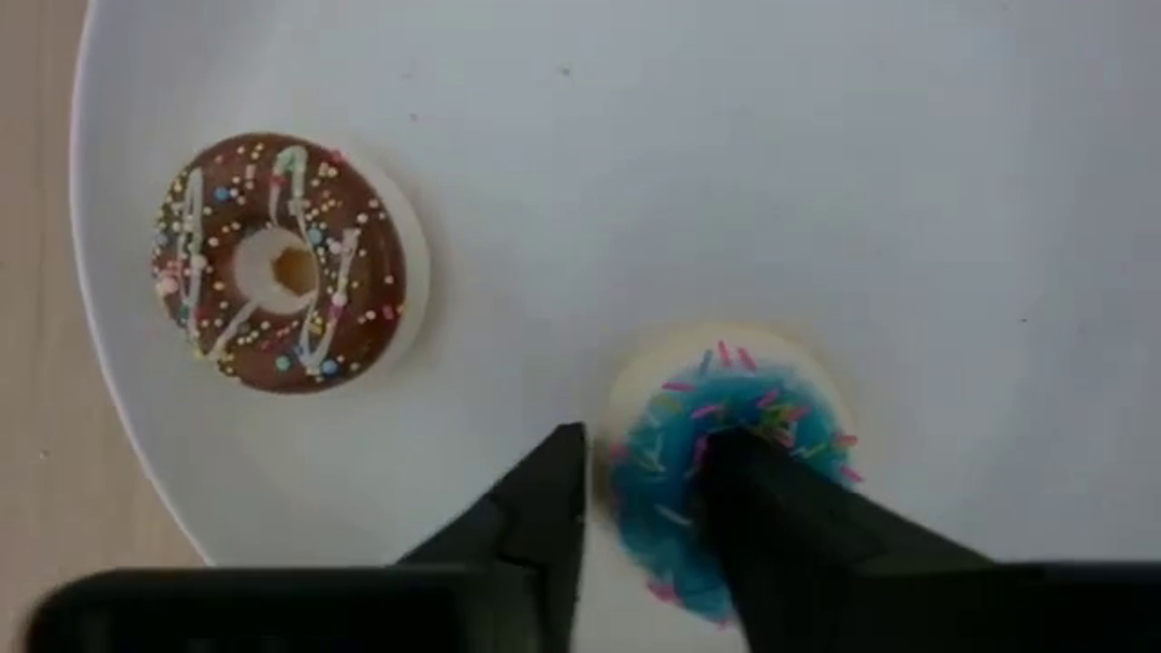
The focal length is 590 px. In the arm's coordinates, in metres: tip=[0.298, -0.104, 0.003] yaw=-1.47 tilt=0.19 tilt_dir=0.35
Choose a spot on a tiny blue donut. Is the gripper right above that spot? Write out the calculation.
Tiny blue donut: at (661, 476)
Going straight down, the gripper lands at: (639, 434)
Offset right in the picture ≈ 0.003 m
Offset up in the picture ≈ -0.002 m
Picture right, in the arm's axes = (cos(yaw), sin(yaw)) = (cos(-1.47), sin(-1.47)) = (0.101, -0.995)
Picture up, in the arm's axes = (-sin(yaw), cos(yaw)) = (0.995, 0.101)
Move = offset right · picture right + offset up · picture up = 0.003 · (0.101, -0.995) + (-0.002) · (0.995, 0.101) = (-0.002, -0.003) m
Goal = tip + move = (0.298, -0.104) + (-0.002, -0.003) = (0.296, -0.107) m
Distance to move = √((-0.002)² + (-0.003)²) = 0.004 m
Lined up (within 0.02 m)? 0.004 < 0.02, so yes
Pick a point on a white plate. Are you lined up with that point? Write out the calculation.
White plate: at (762, 164)
Going straight down, the gripper lands at: (639, 434)
Offset right in the picture ≈ 0.022 m
Offset up in the picture ≈ 0.049 m
Picture right, in the arm's axes = (cos(yaw), sin(yaw)) = (cos(-1.47), sin(-1.47)) = (0.101, -0.995)
Picture up, in the arm's axes = (-sin(yaw), cos(yaw)) = (0.995, 0.101)
Move = offset right · picture right + offset up · picture up = 0.022 · (0.101, -0.995) + 0.049 · (0.995, 0.101) = (0.051, -0.017) m
Goal = tip + move = (0.298, -0.104) + (0.051, -0.017) = (0.349, -0.121) m
Distance to move = √(0.051² + (-0.017)²) = 0.054 m
Lined up (within 0.02 m)? 0.054 ≥ 0.02, so no
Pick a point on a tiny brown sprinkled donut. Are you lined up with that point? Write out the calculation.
Tiny brown sprinkled donut: at (274, 260)
Going straight down, the gripper lands at: (639, 434)
Offset right in the picture ≈ -0.065 m
Offset up in the picture ≈ 0.033 m
Picture right, in the arm's axes = (cos(yaw), sin(yaw)) = (cos(-1.47), sin(-1.47)) = (0.101, -0.995)
Picture up, in the arm's axes = (-sin(yaw), cos(yaw)) = (0.995, 0.101)
Move = offset right · picture right + offset up · picture up = -0.065 · (0.101, -0.995) + 0.033 · (0.995, 0.101) = (0.026, 0.068) m
Goal = tip + move = (0.298, -0.104) + (0.026, 0.068) = (0.324, -0.036) m
Distance to move = √(0.026² + 0.068²) = 0.073 m
Lined up (within 0.02 m)? 0.073 ≥ 0.02, so no
